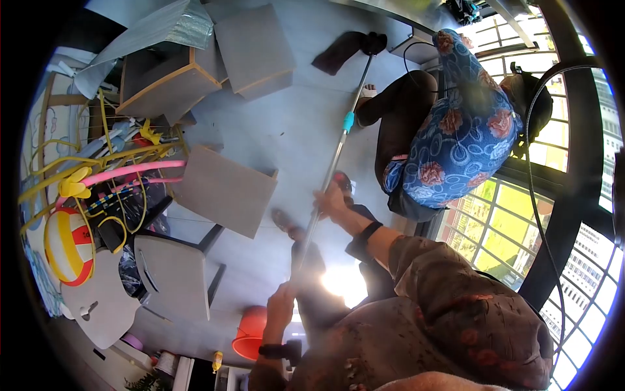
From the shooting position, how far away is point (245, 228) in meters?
0.71

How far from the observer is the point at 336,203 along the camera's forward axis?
0.47 m

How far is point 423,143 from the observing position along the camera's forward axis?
1.779ft

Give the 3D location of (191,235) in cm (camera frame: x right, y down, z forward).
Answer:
(-76.3, 21.5, 96.5)

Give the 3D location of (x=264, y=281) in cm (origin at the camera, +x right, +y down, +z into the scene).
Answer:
(-38.7, 55.1, 121.1)

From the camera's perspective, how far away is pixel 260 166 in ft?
3.18

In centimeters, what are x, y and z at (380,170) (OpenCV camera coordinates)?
(20.4, -10.1, 68.7)

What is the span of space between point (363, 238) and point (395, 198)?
0.34 metres

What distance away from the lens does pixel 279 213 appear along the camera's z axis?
107.2 centimetres

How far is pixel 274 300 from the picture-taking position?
423 millimetres

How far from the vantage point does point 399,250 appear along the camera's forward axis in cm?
34.2

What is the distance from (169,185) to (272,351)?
96.5 cm

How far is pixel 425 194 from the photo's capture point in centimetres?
61.5

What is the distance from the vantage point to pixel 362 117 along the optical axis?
35.74 inches
